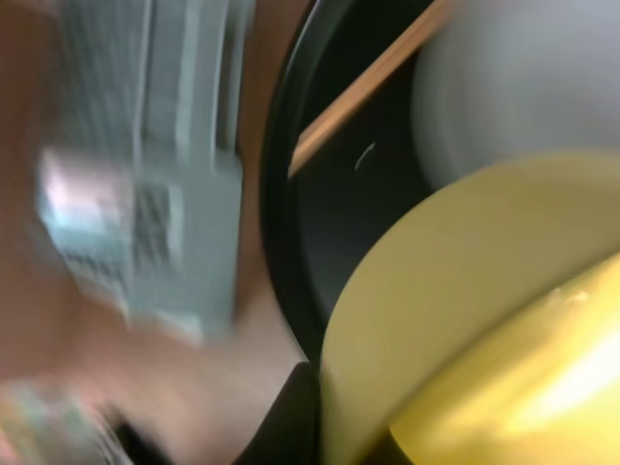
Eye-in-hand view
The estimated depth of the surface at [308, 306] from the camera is 14 inches.
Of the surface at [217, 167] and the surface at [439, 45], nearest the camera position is the surface at [439, 45].
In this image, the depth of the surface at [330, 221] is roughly 14 inches.
